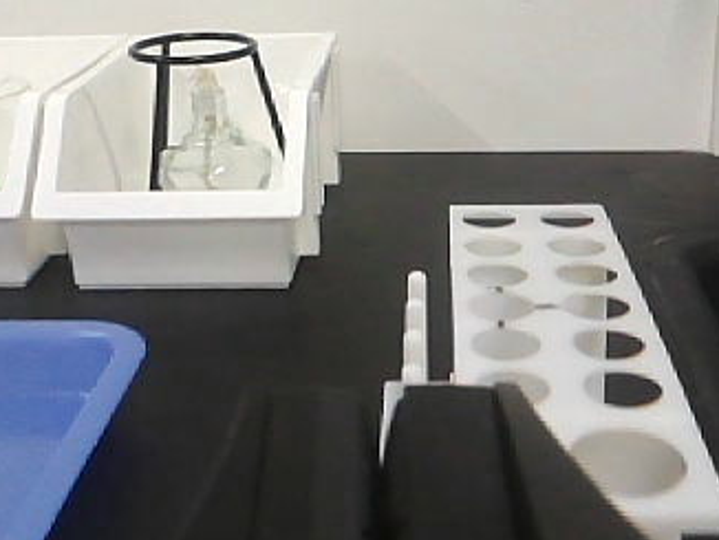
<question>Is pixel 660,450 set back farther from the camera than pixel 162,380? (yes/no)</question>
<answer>No</answer>
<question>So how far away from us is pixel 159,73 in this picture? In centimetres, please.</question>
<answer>65.1 centimeters.</answer>
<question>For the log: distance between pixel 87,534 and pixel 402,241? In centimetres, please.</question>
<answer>Roughly 32.5 centimeters.</answer>
